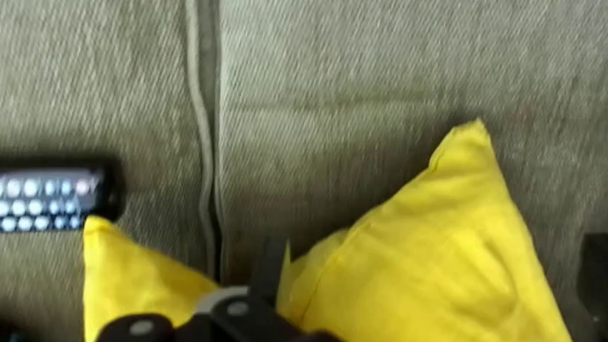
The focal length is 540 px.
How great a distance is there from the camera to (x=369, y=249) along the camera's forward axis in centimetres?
32.4

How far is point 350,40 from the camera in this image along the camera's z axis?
0.330 metres

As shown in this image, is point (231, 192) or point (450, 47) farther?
point (231, 192)

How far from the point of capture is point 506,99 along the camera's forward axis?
0.350 m

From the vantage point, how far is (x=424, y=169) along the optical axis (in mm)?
379

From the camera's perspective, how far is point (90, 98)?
13.56 inches

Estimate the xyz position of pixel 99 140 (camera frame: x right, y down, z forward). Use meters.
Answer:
(-0.133, -0.020, 0.361)

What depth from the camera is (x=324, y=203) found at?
15.47 inches

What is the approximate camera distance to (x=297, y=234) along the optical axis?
1.338 ft

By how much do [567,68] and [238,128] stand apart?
0.217m

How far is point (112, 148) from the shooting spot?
0.365 metres

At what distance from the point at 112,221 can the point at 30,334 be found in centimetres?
13.3

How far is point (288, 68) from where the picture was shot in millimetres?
340

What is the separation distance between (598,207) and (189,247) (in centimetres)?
31.0

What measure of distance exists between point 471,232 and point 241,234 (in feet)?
0.574

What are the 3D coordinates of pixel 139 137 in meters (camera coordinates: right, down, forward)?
(-0.107, -0.022, 0.362)

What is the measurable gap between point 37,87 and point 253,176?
143 mm

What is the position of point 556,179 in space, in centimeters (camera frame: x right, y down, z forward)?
(18.4, 0.6, 38.2)

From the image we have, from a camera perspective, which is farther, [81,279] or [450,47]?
[81,279]

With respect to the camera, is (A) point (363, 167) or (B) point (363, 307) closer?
(B) point (363, 307)
